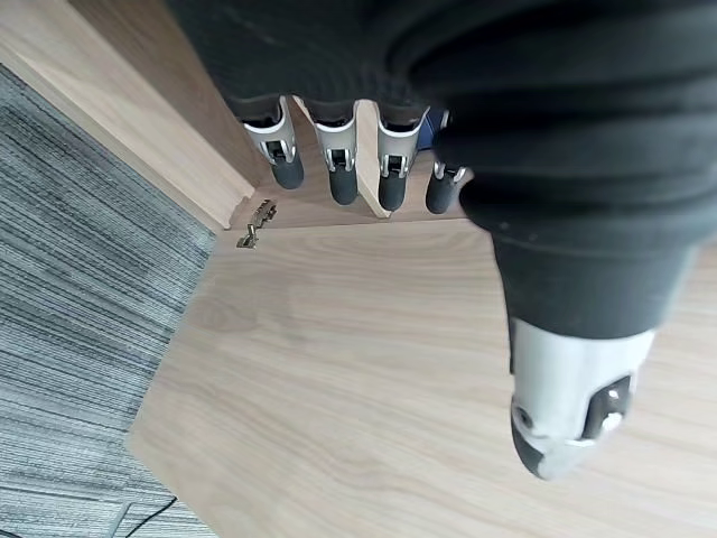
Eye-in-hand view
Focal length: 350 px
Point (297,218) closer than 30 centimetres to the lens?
nope
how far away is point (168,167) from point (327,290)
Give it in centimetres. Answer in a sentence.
As the crow flies, point (327,290) to point (168,167) is 38.4 centimetres.
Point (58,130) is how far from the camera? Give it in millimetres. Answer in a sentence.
Point (58,130) is at a depth of 534 millimetres.
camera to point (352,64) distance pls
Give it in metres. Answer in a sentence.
The estimated depth of point (352,64) from the camera is 0.063 metres.
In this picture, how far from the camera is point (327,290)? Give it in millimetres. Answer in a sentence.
Point (327,290) appears at a camera distance of 473 millimetres.
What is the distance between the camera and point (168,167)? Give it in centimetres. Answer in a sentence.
From where the picture was taken, point (168,167) is about 60.7 centimetres away.
